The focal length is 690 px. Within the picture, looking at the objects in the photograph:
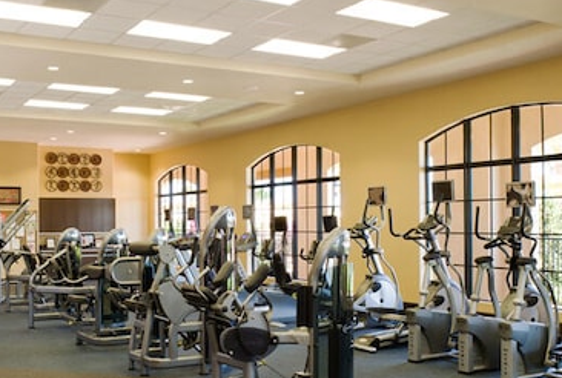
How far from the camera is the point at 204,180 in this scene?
1633 centimetres

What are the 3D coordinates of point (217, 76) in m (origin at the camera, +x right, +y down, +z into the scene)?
(-0.87, -1.52, 9.30)

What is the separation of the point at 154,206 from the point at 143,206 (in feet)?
1.03

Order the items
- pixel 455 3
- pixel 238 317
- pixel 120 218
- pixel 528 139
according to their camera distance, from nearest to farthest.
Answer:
pixel 238 317 → pixel 455 3 → pixel 528 139 → pixel 120 218

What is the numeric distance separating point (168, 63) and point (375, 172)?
4020mm

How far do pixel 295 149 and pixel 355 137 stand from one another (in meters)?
2.10

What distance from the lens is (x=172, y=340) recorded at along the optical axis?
622cm

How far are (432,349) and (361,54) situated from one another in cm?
369

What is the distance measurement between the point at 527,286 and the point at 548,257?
2.57m

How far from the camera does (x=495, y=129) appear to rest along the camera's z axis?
31.4ft

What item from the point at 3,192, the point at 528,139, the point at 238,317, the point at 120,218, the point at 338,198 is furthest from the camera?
the point at 120,218

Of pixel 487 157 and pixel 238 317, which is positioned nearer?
pixel 238 317

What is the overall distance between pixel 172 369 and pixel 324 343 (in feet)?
6.13

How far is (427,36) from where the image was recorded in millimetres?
8023

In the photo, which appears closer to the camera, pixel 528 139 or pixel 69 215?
pixel 528 139

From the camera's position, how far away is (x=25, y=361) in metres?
6.58

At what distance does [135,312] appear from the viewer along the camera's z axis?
6.72 m

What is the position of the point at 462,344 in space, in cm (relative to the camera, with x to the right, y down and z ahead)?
(163, 141, 644)

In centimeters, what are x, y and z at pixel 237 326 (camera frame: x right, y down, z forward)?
(-31, 97, 485)

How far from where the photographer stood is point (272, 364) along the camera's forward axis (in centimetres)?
664

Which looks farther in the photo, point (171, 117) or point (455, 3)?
point (171, 117)

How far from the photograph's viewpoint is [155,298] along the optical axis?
6210mm

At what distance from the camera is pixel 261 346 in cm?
487
